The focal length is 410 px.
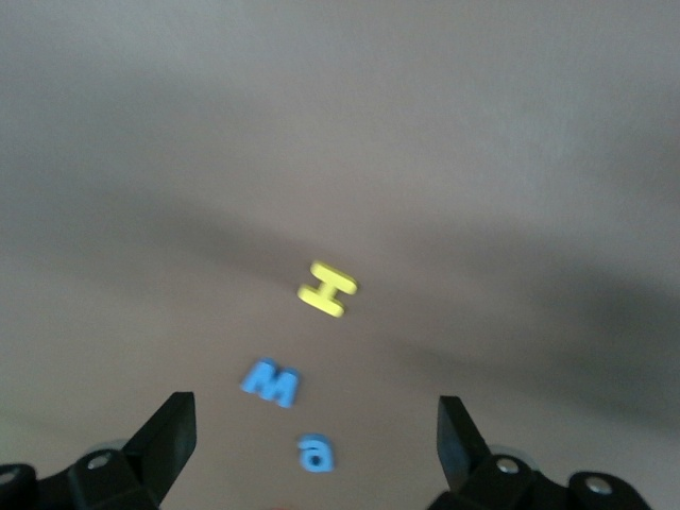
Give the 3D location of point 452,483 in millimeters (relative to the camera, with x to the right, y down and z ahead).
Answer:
(34, 69, 127)

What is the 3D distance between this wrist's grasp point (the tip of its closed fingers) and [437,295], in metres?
0.16

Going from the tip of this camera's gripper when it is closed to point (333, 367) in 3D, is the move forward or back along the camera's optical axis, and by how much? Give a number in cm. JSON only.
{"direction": "forward", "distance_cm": 15.4}

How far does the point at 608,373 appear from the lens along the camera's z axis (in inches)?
12.12

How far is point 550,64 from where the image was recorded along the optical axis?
9.65 inches

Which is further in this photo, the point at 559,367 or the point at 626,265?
the point at 559,367

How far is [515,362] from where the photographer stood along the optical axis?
30.9 cm

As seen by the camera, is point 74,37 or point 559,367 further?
point 559,367

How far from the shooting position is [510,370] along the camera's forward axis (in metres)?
0.31

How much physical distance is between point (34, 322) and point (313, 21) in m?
0.30

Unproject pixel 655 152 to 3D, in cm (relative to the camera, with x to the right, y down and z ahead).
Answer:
(19.7, -6.8, 25.8)

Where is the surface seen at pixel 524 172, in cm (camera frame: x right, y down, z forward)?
(11.7, -5.6, 26.5)

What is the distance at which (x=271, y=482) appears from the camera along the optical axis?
358mm

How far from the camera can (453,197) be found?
0.27 meters

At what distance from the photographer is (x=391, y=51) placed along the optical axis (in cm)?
24.7

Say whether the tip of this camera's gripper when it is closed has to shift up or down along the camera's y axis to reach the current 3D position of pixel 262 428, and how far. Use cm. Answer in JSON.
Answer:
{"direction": "down", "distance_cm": 7.8}

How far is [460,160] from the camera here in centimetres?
26.5

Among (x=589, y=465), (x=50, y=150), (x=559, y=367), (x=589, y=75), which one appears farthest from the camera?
(x=589, y=465)

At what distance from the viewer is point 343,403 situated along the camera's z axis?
0.33 m

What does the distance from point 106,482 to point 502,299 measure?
0.26m

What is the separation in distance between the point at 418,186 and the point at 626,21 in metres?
0.15

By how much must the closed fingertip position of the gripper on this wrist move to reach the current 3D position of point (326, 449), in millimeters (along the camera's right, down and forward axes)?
(-3, 94, 172)

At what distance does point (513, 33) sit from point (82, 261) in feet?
1.07

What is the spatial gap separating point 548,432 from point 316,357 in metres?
0.20

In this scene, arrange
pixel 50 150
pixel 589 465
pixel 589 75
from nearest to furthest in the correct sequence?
1. pixel 589 75
2. pixel 50 150
3. pixel 589 465

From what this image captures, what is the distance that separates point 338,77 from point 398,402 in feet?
0.79

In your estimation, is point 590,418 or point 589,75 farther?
point 590,418
